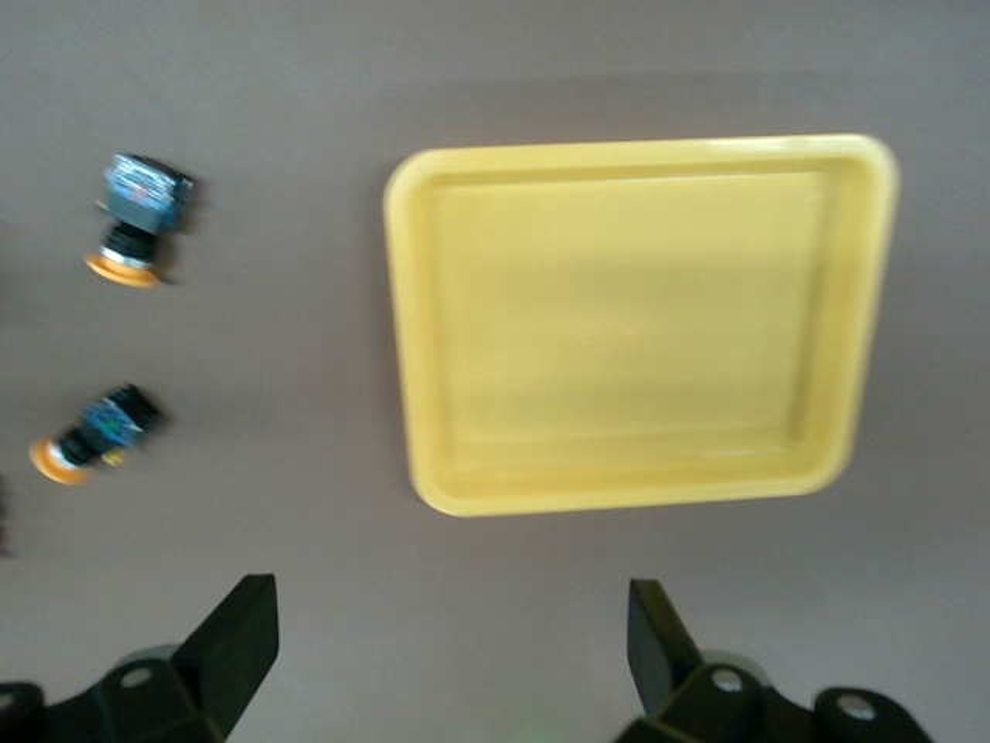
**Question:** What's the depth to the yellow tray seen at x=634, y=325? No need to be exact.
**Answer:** 17 in

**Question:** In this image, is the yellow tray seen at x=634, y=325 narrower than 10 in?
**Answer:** no

